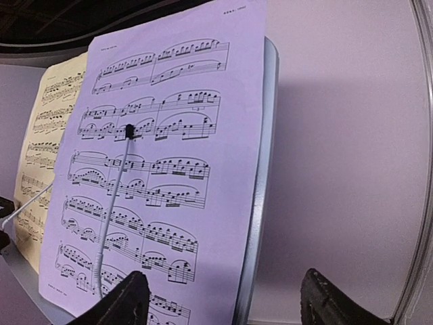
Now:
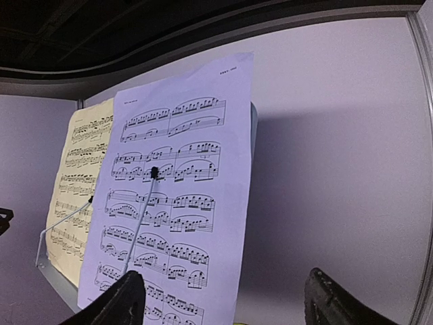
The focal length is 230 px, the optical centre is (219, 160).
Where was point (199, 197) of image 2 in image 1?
[188, 161]
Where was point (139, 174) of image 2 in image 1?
[111, 131]
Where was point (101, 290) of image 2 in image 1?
[63, 276]
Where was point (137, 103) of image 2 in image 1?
[116, 49]
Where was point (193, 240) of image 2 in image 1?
[177, 218]
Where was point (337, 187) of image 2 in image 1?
[327, 168]
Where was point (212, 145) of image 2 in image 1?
[208, 94]
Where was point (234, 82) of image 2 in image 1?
[241, 23]
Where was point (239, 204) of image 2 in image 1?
[243, 172]
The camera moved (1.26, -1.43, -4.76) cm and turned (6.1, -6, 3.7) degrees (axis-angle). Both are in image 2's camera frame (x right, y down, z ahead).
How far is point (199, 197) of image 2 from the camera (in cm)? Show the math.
Same point in image 1: (188, 161)
Lens distortion: small
With the camera's turn undone = (188, 161) rotated by (-6.1, 6, -3.7) degrees = (213, 187)
Disparity in x = 213 - 199 = 14 px
Pixels from centre = 213 - 219 = -6 px
Depth = (focal length * move right - pixels from centre * move ahead) / disparity = (230 * 1.26 - (-6) * (-4.76)) / 14 = (289.8 - 28.56) / 14 = 261.24 / 14 = 18.7 cm
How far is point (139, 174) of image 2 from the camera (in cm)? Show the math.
Same point in image 1: (111, 131)
Lens distortion: too large to triangulate
Depth: about 23.5 cm
